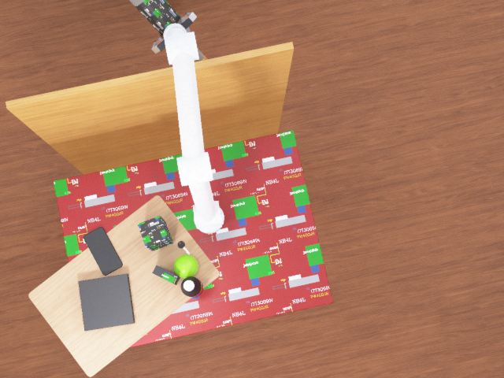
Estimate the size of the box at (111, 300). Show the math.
Real span ≈ 15.3 cm
Endpoints: (81, 305), (130, 298)
Span in pixels = √((130 − 81)² + (305 − 298)²) = 49 px
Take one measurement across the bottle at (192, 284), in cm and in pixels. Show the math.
Real span ≈ 6.1 cm
Endpoints: (192, 276), (192, 297)
Span in pixels = 297 − 276 = 21 px
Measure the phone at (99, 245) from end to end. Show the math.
Real span ≈ 14.5 cm
Endpoints: (92, 231), (113, 271)
Span in pixels = √((113 − 92)² + (271 − 231)²) = 45 px
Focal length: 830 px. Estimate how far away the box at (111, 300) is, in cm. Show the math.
Distance from the camera = focal length × real span / span in pixels = 830 × 15.3 / 49 = 259.2 cm
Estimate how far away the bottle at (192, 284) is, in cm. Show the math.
Distance from the camera = focal length × real span / span in pixels = 830 × 6.1 / 21 = 241.1 cm
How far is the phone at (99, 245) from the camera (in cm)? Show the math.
Distance from the camera = focal length × real span / span in pixels = 830 × 14.5 / 45 = 267.4 cm
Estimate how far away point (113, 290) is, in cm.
258.0
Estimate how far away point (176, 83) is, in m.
2.125
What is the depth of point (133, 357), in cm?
344.1
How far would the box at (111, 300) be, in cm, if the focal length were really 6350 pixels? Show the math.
Distance from the camera = focal length × real span / span in pixels = 6350 × 15.3 / 49 = 1982.8 cm
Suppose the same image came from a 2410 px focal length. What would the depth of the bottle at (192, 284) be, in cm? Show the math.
Distance from the camera = focal length × real span / span in pixels = 2410 × 6.1 / 21 = 700.0 cm
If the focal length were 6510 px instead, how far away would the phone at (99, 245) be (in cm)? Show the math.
Distance from the camera = focal length × real span / span in pixels = 6510 × 14.5 / 45 = 2097.7 cm
